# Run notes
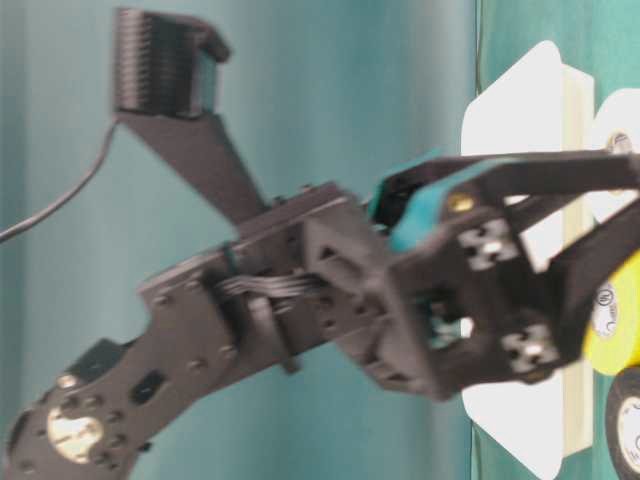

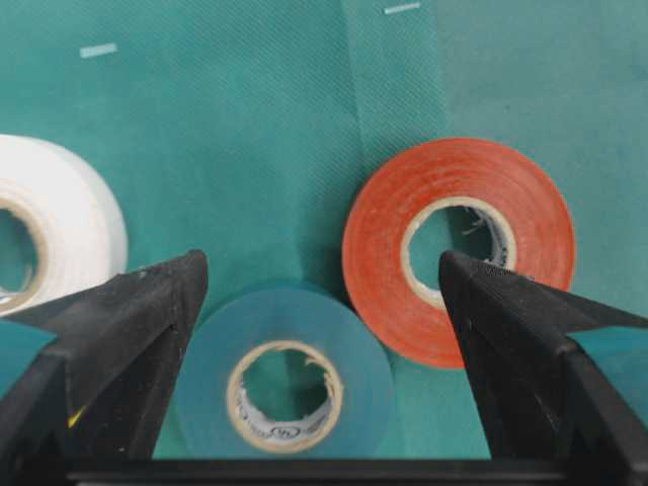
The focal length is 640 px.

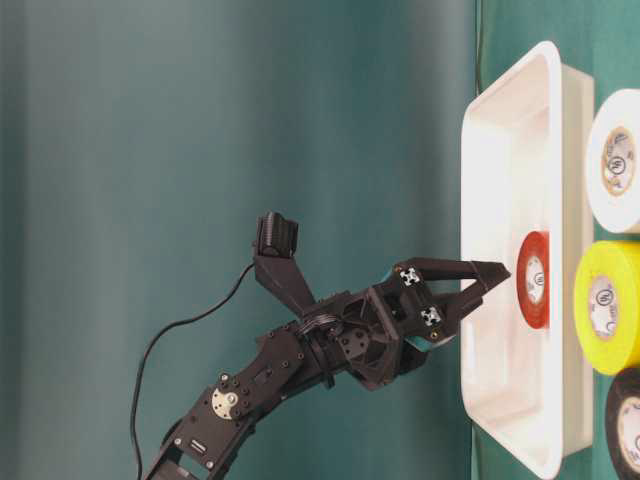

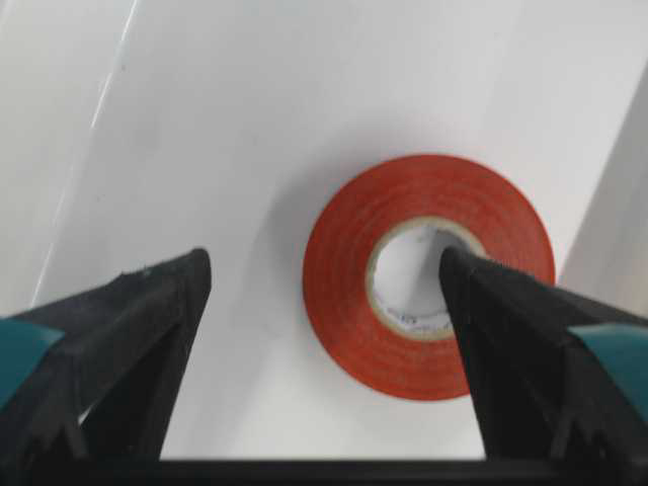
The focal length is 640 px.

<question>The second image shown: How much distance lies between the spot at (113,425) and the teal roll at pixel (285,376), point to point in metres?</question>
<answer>0.115 m</answer>
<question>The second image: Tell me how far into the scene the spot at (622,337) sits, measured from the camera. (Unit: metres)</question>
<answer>0.089 m</answer>
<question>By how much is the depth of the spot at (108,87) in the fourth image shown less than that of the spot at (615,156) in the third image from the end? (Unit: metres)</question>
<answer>0.031 m</answer>
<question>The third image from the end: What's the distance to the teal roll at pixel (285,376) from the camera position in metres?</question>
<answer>0.229 m</answer>
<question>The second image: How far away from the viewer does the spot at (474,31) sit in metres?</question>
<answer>0.228 m</answer>
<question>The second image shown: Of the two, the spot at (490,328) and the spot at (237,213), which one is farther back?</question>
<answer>the spot at (237,213)</answer>
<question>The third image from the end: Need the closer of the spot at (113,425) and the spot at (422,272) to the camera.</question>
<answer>the spot at (113,425)</answer>
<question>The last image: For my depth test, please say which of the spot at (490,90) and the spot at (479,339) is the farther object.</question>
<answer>the spot at (490,90)</answer>
